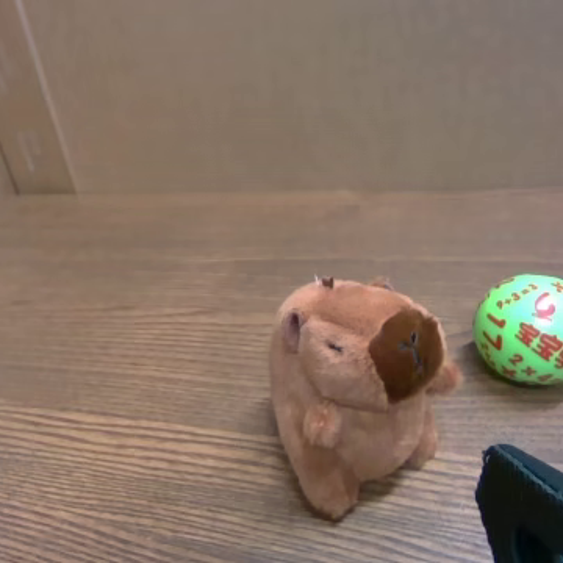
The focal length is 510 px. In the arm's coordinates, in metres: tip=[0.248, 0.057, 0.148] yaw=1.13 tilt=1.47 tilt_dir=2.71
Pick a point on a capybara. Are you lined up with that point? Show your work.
Capybara: pixel (355, 388)
Where the gripper would land if lowered straight down: below the picture
Gap right in the picture ~ 0.044 m
Gap up in the picture ~ 0.096 m
Picture right, in the arm's axes = (cos(yaw), sin(yaw)) = (cos(1.13), sin(1.13)) = (0.427, 0.904)
Picture up, in the arm's axes = (-sin(yaw), cos(yaw)) = (-0.904, 0.427)
Move = gap right * picture right + gap up * picture up = 0.044 * (0.427, 0.904) + 0.096 * (-0.904, 0.427) = (-0.068, 0.081) m
Goal = tip + move = (0.248, 0.057) + (-0.068, 0.081) = (0.180, 0.138) m
Distance to move = sqrt((-0.068)**2 + 0.081**2) = 0.106 m
Lined up (within 0.02 m)? 0.106 >= 0.02, so no
